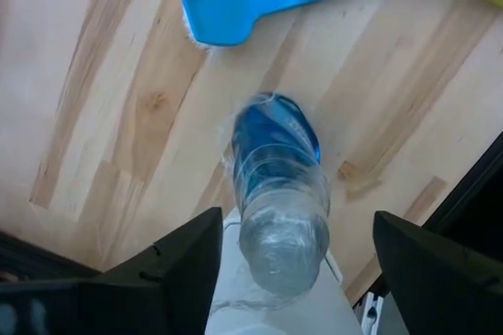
Question: Distance of the bottle near column 278, row 201 from the lens? Use inches.
Answer: Depth: 4 inches.

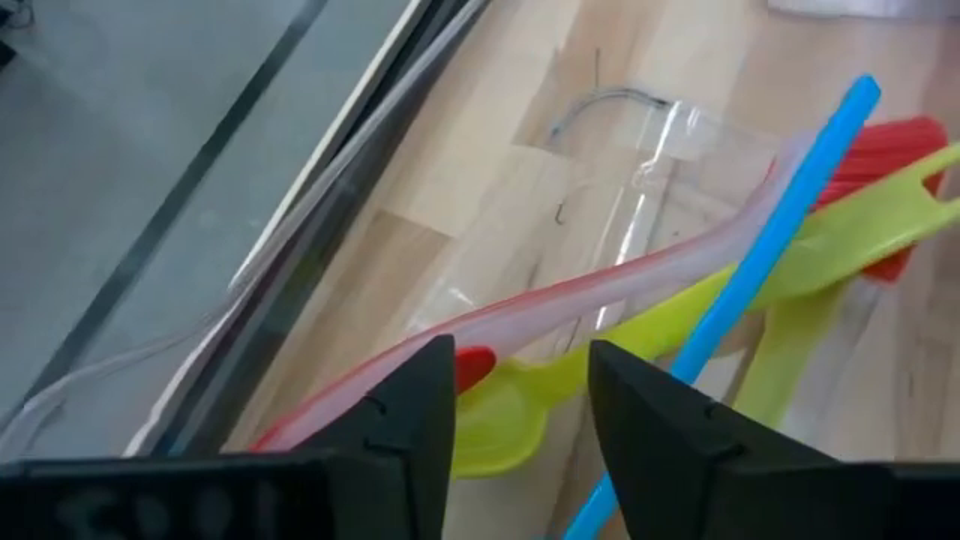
Question: Distance of the yellow-green brush near column 840, row 248 from the lens? Use inches.
Answer: Depth: 5 inches.

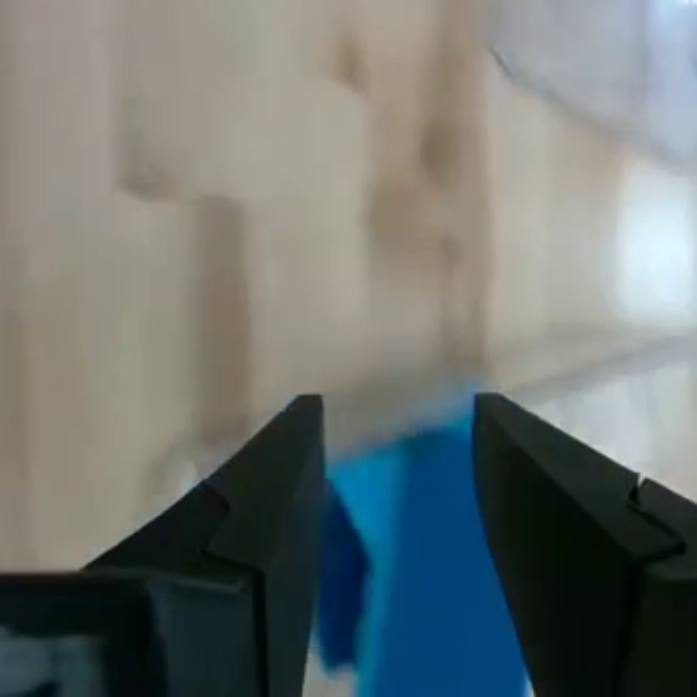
Question: Distance of the blue sponge near column 406, row 540 from the lens? Use inches.
Answer: Depth: 8 inches.

